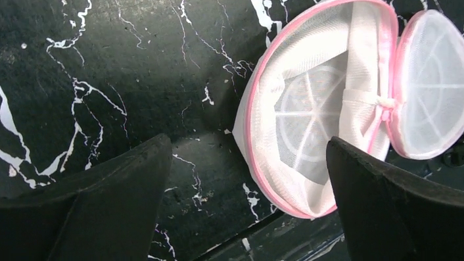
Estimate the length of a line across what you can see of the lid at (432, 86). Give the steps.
Actual span ~ 15.9 cm
Endpoints: (428, 158), (437, 12)
Span in the image = sqrt((437 - 428)**2 + (158 - 12)**2) = 146 px
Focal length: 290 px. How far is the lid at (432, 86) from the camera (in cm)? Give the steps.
Distance from the camera = focal length * actual span / span in the image = 290 * 15.9 / 146 = 31.6 cm
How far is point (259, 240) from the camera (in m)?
0.278
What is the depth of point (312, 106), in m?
0.269
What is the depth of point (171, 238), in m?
0.239
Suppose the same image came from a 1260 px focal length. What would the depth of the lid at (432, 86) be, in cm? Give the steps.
Distance from the camera = focal length * actual span / span in the image = 1260 * 15.9 / 146 = 137.2 cm
